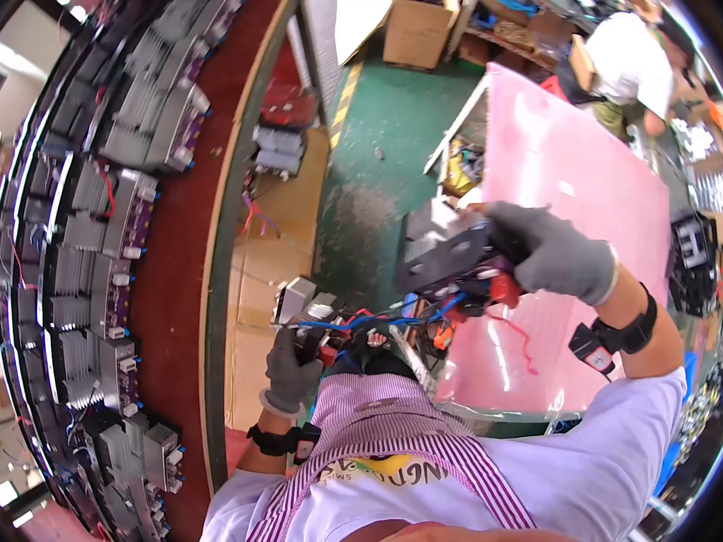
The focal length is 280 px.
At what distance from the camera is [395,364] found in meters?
1.065

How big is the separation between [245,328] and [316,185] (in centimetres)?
42.2

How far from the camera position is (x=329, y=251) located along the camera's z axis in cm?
124.0

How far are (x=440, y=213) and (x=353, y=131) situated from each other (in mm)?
1169

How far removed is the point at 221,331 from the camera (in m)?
0.319

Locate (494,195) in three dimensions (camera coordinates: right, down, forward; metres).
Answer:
(0.245, -0.136, 0.454)

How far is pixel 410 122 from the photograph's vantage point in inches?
48.83

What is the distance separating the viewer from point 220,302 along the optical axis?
31.3cm

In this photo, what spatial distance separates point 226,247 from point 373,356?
0.971m

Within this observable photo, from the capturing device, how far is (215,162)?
278mm

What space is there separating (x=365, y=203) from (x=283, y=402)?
3.470ft

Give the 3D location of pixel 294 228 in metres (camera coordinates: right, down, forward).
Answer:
(-0.163, -0.104, 0.664)

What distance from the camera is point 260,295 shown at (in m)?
0.673

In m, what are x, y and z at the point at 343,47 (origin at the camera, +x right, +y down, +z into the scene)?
(-0.078, -1.314, 1.243)

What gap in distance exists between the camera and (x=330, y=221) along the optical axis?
49.08 inches

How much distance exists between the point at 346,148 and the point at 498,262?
1214 millimetres

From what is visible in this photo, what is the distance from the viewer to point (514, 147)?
0.462 meters

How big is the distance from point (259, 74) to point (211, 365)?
39.7 centimetres
